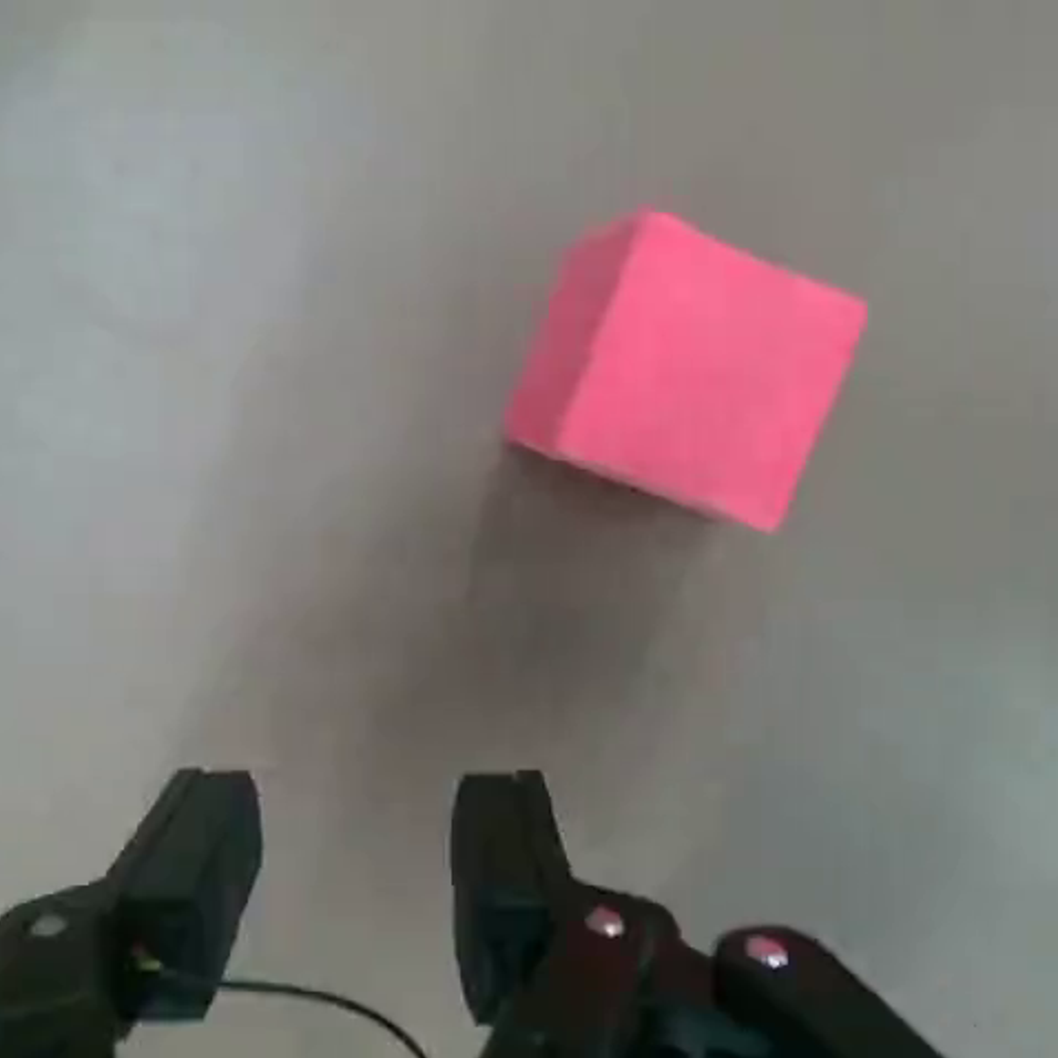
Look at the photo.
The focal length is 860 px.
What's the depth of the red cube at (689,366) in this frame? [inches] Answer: That's 7.9 inches.
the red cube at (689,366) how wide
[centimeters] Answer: Around 7.8 centimeters across.
